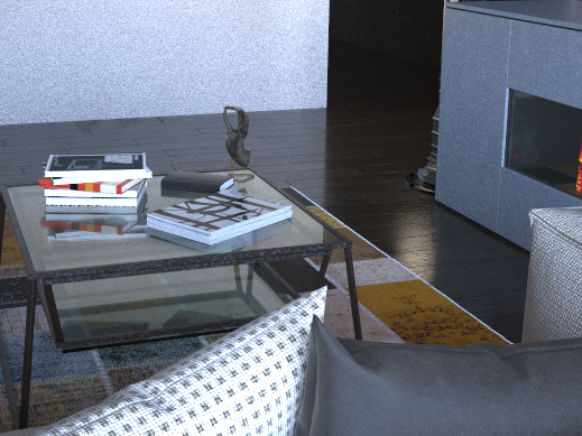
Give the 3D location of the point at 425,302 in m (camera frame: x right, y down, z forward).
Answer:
(0.42, 0.26, 3.12)

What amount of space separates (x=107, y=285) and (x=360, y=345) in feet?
5.74

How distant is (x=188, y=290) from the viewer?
8.69 feet

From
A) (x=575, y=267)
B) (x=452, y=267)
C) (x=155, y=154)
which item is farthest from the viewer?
(x=155, y=154)

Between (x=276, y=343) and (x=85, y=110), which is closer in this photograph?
(x=276, y=343)

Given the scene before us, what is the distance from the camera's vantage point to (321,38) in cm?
610

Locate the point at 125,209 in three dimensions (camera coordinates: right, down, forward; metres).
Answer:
(-0.44, -0.02, 2.62)

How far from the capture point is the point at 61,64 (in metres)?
5.59

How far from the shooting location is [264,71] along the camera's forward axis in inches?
237

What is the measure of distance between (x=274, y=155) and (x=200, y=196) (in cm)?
225

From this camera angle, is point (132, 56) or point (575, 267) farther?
point (132, 56)

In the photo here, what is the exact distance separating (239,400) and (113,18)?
489 centimetres

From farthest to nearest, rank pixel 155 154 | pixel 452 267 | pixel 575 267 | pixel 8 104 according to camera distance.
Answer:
1. pixel 8 104
2. pixel 155 154
3. pixel 452 267
4. pixel 575 267

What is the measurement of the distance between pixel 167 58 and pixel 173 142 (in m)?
0.81

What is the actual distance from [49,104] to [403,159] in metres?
2.09

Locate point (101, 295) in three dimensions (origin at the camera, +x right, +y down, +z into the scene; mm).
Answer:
(-495, 201, 2604)

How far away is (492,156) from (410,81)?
3.63 m

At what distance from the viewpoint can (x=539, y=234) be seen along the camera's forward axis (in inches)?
71.1

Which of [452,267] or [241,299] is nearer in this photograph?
[241,299]

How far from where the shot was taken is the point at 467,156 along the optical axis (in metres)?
3.92

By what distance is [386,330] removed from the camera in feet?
9.53

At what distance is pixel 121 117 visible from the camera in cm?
580

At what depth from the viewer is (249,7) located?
5.88 metres
